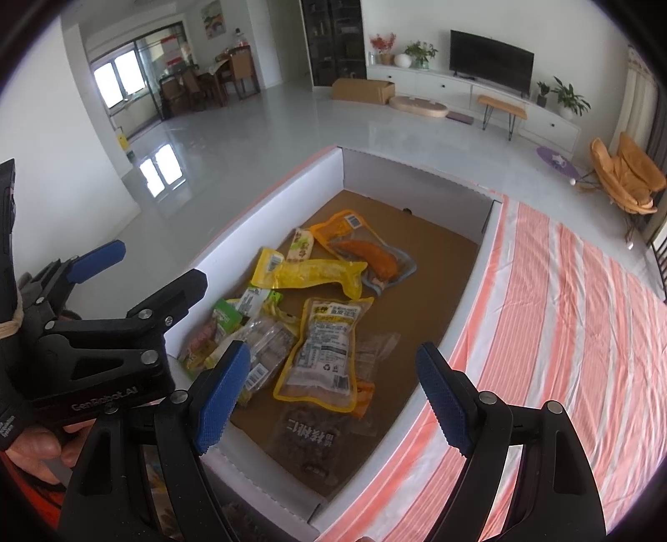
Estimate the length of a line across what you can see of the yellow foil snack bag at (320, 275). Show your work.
Real size ≈ 15.5 cm
Opposite edges: (256, 266), (361, 281)
Size in the image = √((361 - 256)² + (281 - 266)²) = 106 px
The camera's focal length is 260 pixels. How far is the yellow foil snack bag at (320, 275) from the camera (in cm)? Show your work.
Distance = focal length × real size / size in the image = 260 × 15.5 / 106 = 38.0 cm
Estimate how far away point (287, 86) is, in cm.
318.6
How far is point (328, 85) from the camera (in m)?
2.64
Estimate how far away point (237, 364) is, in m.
0.10
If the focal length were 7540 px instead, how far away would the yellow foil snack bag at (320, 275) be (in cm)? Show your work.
Distance = focal length × real size / size in the image = 7540 × 15.5 / 106 = 1102.5 cm
